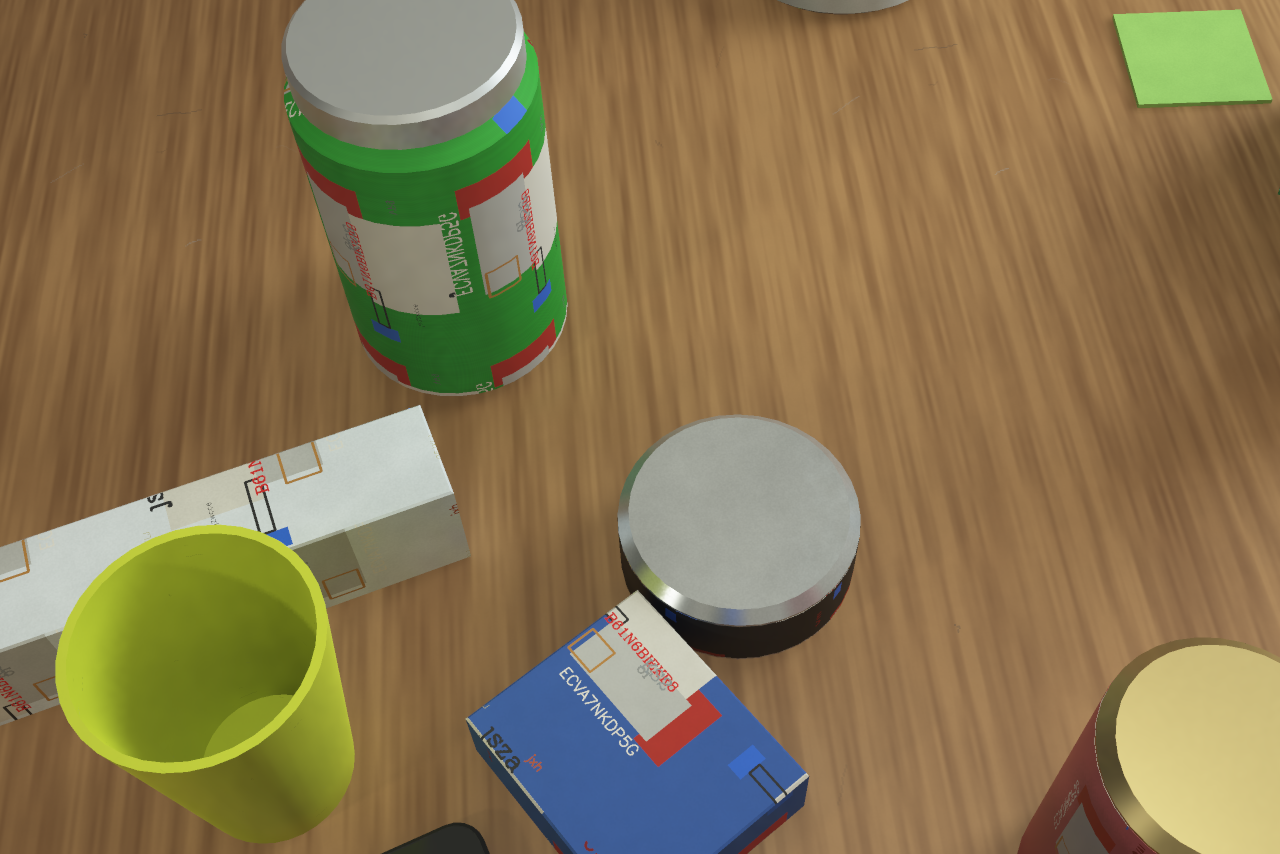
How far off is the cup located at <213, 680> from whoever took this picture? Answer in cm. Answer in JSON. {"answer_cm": 49.0}
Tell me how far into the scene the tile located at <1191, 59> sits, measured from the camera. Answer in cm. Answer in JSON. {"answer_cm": 66.8}
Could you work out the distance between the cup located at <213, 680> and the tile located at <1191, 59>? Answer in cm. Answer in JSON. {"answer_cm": 50.2}
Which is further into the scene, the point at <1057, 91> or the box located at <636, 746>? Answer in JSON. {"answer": "point at <1057, 91>"}
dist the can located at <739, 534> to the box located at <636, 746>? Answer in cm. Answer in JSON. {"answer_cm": 8.2}
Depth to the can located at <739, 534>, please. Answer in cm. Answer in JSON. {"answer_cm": 50.3}
